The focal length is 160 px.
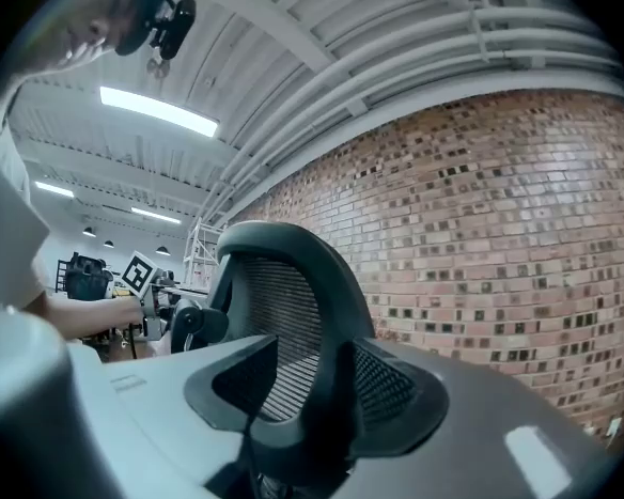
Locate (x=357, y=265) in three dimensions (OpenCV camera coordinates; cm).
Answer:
(27.4, 9.6, 94.9)

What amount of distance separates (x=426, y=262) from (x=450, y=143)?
732 millimetres

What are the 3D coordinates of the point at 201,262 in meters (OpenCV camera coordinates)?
(-1.603, 0.175, 2.087)

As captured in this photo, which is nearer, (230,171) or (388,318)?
(388,318)

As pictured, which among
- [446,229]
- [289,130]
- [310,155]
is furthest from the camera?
[310,155]

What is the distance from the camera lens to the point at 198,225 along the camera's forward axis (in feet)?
6.563

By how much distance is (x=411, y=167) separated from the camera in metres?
0.829

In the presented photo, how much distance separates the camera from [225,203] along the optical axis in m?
3.194

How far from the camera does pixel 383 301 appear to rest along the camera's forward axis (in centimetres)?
79.3

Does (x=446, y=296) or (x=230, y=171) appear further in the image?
(x=230, y=171)

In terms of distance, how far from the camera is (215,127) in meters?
1.113

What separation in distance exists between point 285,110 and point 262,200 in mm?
1184

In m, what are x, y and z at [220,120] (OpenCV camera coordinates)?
(-1.114, -1.582, 1.534)

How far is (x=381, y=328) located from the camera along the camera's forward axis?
757 millimetres

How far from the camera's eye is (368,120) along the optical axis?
1133 mm

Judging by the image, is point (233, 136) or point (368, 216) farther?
point (233, 136)

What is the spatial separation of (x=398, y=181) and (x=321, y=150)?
2.983ft

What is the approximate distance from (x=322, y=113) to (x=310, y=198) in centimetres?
80.0

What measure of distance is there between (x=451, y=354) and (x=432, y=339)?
115mm

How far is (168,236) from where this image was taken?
4.786 meters

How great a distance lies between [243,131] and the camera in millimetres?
1734

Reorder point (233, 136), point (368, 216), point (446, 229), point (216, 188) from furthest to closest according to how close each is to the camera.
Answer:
point (216, 188) → point (233, 136) → point (368, 216) → point (446, 229)

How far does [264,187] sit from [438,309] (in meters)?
2.264
